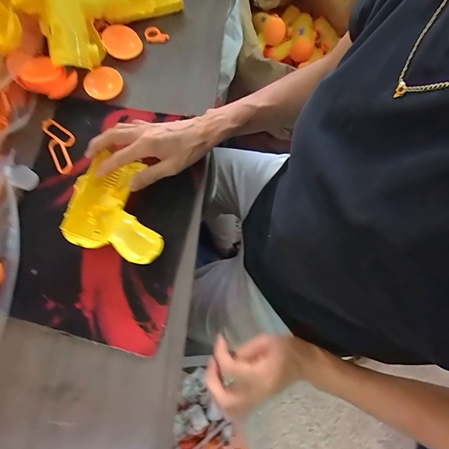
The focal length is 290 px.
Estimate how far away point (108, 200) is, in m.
0.354
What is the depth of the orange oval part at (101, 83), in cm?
43.1
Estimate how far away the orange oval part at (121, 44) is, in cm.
45.0
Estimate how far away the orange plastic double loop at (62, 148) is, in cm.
41.4
